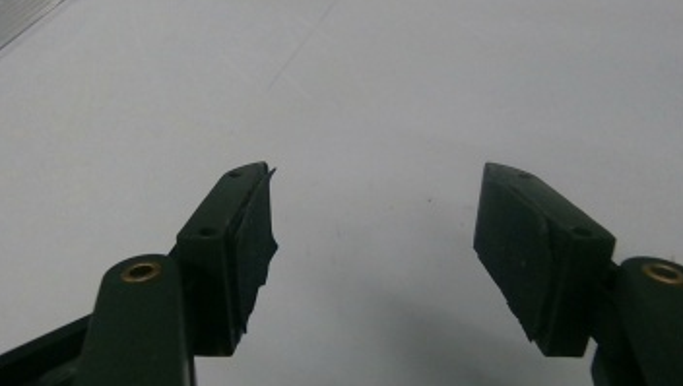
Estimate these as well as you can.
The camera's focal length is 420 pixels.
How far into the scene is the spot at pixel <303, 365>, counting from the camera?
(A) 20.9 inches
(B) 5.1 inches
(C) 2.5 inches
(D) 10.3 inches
B
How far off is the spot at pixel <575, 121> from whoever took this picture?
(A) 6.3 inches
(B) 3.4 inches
A
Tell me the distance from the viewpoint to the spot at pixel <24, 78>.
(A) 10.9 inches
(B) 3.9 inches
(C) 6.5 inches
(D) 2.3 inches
A
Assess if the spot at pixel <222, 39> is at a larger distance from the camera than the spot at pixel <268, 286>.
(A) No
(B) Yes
B
